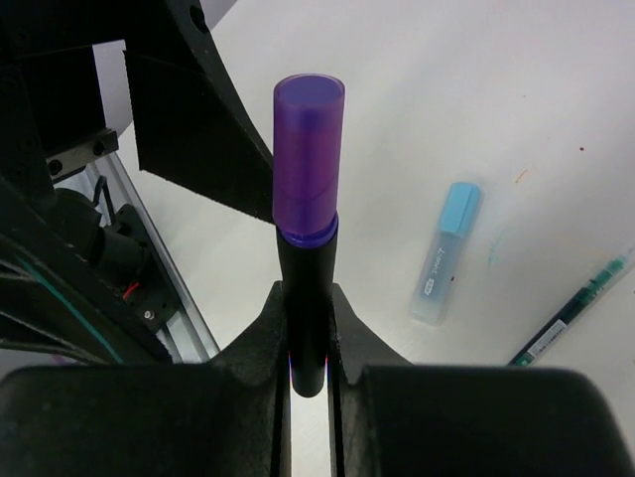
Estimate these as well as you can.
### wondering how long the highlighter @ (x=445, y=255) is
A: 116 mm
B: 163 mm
A

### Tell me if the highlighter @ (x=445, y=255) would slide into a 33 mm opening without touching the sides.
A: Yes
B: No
A

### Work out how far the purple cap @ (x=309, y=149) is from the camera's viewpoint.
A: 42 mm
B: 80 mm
B

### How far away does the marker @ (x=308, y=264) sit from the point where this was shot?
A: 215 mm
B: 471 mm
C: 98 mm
C

